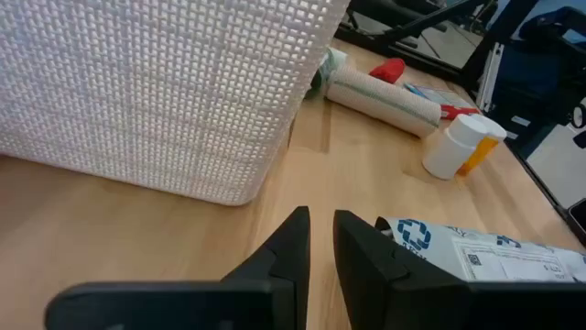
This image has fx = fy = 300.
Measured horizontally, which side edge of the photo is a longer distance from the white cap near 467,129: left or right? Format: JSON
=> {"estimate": "left"}
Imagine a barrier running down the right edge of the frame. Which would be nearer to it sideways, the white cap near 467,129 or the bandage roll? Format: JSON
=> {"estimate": "the white cap"}
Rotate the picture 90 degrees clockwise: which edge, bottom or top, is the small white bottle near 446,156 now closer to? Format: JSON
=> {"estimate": "bottom"}
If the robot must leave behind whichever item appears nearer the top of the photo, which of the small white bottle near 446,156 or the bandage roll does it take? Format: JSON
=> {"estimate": "the small white bottle"}
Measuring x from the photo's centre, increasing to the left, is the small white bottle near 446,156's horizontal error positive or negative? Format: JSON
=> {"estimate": "negative"}
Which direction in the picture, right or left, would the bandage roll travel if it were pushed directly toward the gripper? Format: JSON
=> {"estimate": "left"}
